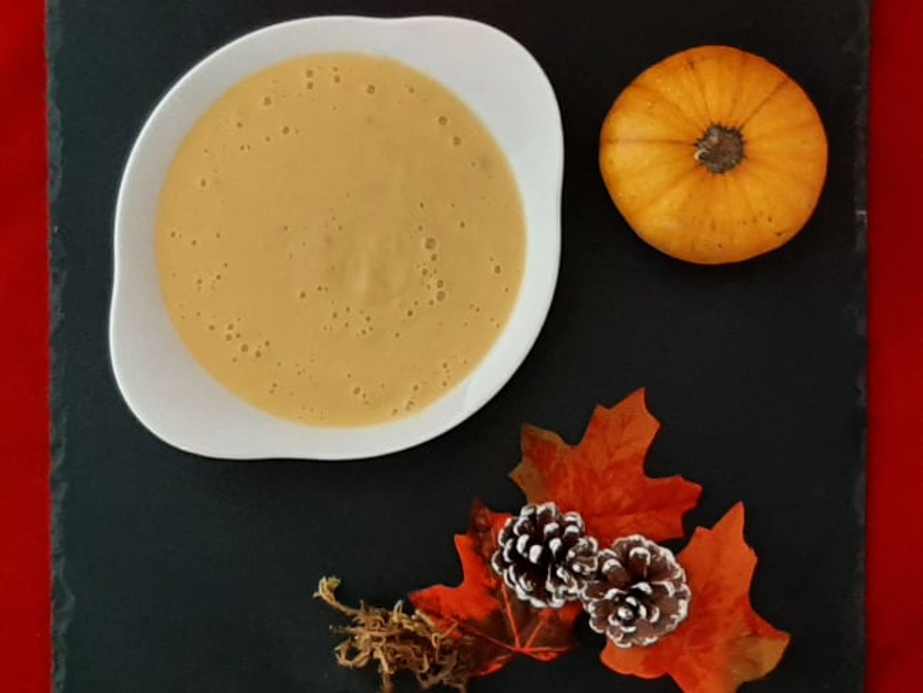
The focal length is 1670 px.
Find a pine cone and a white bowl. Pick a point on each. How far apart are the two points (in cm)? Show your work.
Pine cone: at (636, 592), depth ≈ 61.3 cm
White bowl: at (156, 145), depth ≈ 60.3 cm
Offset across the image ≈ 23.8 cm
Depth offset = 61.3 − 60.3 = 1.0 cm
Straight-line distance = √(offset across the image² + depth offset²) = √(23.8² + 1.0²) = 23.8 cm
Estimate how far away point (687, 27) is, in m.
0.632
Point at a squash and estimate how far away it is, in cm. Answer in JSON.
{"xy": [713, 156], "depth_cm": 58.5}
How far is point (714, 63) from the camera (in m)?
0.595
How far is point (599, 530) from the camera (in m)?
0.630
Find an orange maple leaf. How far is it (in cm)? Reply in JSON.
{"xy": [607, 476], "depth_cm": 62.9}
